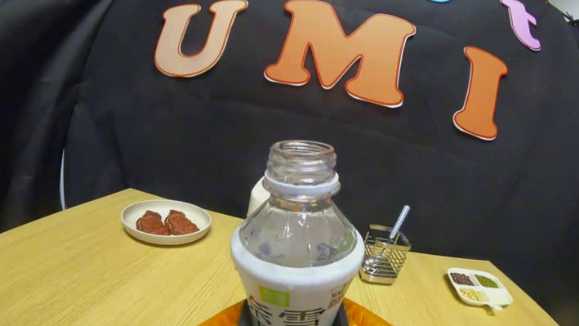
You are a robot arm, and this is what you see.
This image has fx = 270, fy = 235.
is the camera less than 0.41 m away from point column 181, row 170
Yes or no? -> no
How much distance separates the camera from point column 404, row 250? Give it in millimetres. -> 424 mm
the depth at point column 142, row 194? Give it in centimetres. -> 71.8 cm
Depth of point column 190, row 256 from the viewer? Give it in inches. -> 17.1 in
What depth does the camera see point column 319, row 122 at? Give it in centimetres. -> 63.6 cm
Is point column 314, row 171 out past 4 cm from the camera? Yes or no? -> yes
